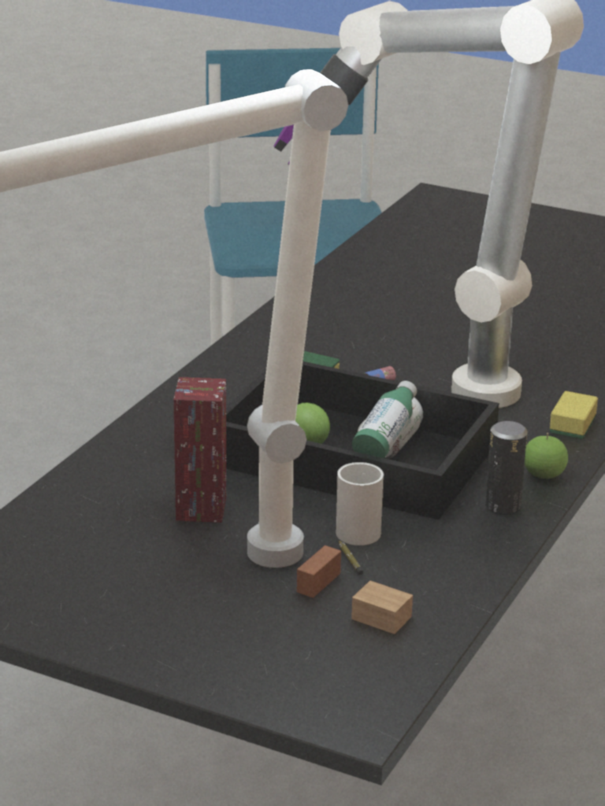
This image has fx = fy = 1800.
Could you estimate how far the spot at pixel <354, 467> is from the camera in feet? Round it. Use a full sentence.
Measured from the camera, the spot at pixel <354, 467> is 9 feet away.
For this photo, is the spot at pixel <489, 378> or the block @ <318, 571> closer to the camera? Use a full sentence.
In the depth comparison of the spot at pixel <489, 378> and the block @ <318, 571>, the closer one is the block @ <318, 571>.
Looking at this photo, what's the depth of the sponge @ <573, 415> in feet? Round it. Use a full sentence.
The distance from the camera to the sponge @ <573, 415> is 9 feet.
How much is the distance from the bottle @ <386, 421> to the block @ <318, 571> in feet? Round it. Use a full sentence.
The direct distance between the bottle @ <386, 421> and the block @ <318, 571> works out to 1 foot.
